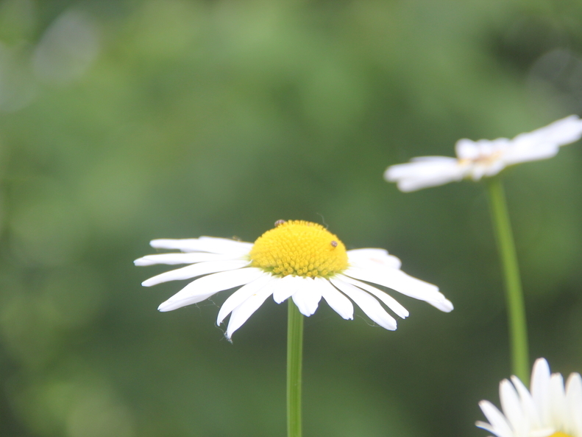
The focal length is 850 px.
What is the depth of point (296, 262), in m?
0.166
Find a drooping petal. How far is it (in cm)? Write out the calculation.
Location: (196, 271)
Edges: (142, 281), (248, 260)
Apparent span = √((248 - 142)² + (281 - 260)²) = 108 px
Actual span ≈ 2.1 cm
Distance from the camera = focal length · actual span / apparent span = 850 · 2.1 / 108 = 16.5 cm
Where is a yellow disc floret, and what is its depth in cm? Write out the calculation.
Location: (299, 250)
Edges: (252, 247), (348, 256)
Apparent span = √((348 - 252)² + (256 - 247)²) = 96 px
Actual span ≈ 1.9 cm
Distance from the camera = focal length · actual span / apparent span = 850 · 1.9 / 96 = 16.8 cm
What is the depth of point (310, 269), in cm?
16.7
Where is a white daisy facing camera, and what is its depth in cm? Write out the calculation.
Location: (288, 275)
Edges: (136, 263), (450, 302)
Apparent span = √((450 - 136)² + (302 - 263)²) = 316 px
Actual span ≈ 6.2 cm
Distance from the camera = focal length · actual span / apparent span = 850 · 6.2 / 316 = 16.7 cm
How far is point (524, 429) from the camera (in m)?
0.144
